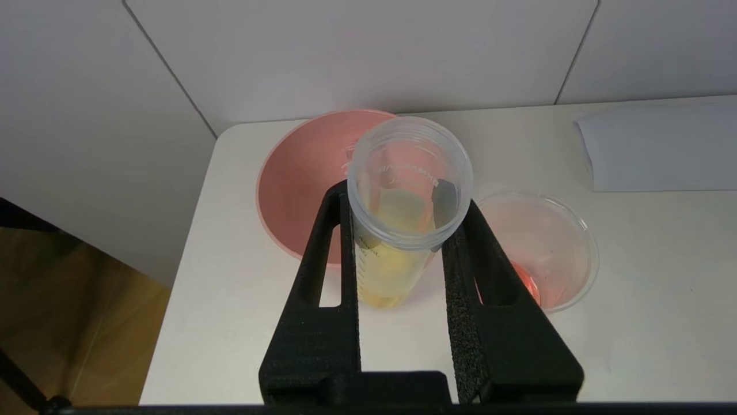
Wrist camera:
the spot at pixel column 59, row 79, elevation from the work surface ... 4 in
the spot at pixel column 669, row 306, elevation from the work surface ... 0 in
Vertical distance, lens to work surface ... 13 in
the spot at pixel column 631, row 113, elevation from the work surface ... 0 in
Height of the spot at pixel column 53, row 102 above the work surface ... 3 in
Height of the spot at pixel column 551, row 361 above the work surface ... 10 in
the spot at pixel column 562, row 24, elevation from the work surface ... 4 in
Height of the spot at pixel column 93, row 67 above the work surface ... 4 in
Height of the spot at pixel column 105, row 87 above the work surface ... 3 in
